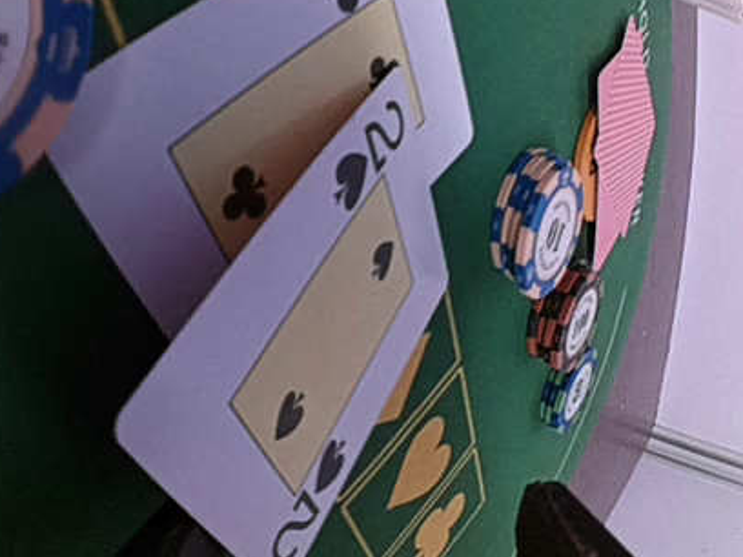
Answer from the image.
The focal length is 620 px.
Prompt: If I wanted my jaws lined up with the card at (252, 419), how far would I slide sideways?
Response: Approximately 1.9 cm left.

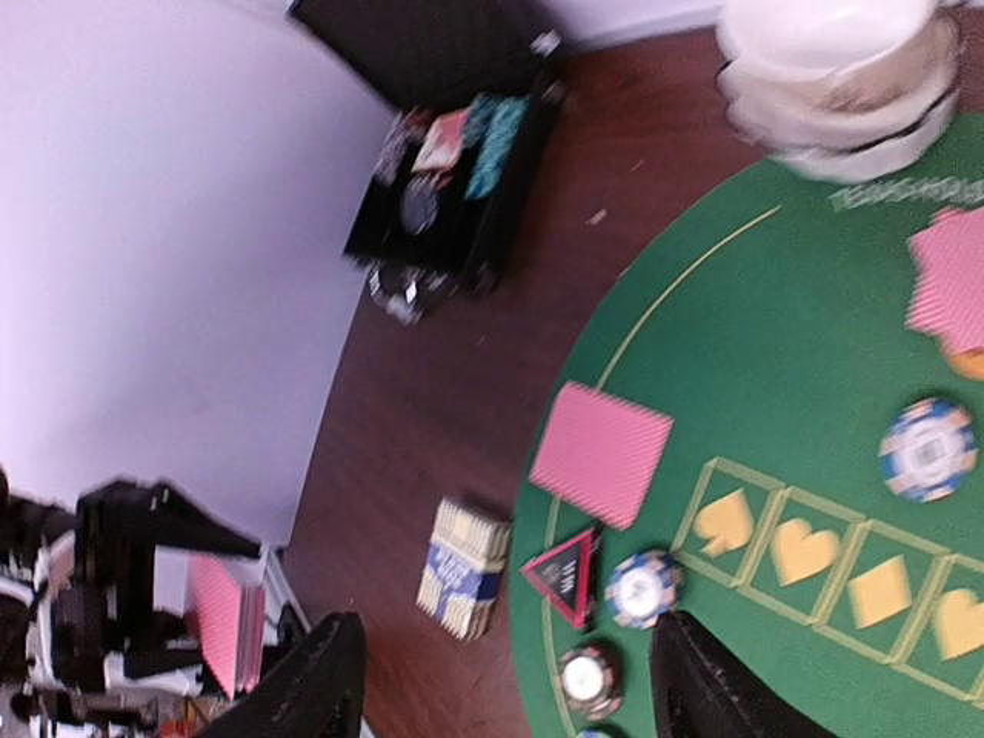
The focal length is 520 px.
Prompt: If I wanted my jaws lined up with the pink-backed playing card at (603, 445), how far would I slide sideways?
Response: Approximately 6.2 cm right.

